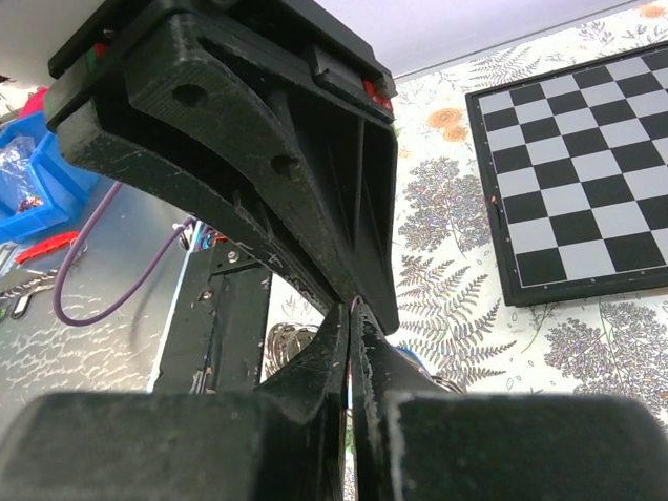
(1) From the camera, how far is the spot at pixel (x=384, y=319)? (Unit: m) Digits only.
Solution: 0.17
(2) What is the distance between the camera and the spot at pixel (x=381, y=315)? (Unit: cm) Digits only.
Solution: 17
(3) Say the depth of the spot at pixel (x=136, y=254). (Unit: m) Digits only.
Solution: 0.64
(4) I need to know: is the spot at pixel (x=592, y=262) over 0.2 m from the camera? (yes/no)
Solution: Yes
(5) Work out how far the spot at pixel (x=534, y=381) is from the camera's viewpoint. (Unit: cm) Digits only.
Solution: 34
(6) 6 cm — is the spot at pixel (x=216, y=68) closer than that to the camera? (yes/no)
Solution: No
